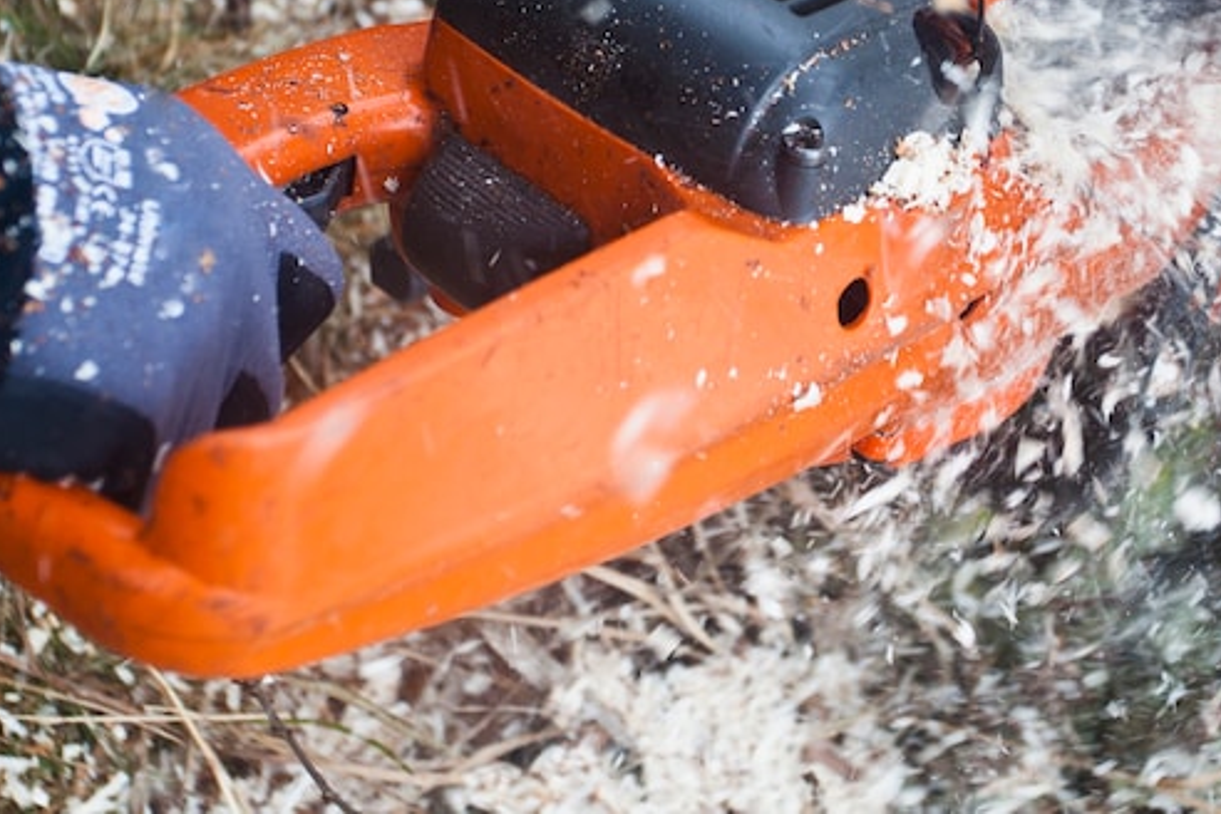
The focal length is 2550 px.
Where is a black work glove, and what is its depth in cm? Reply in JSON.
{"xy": [140, 289], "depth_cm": 64.3}
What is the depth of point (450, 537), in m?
0.65
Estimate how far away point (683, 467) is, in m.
0.70
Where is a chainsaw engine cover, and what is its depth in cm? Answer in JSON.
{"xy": [715, 13], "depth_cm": 70.0}
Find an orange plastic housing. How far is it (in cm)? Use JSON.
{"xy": [658, 279], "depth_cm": 68.5}
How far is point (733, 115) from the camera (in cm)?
69.1
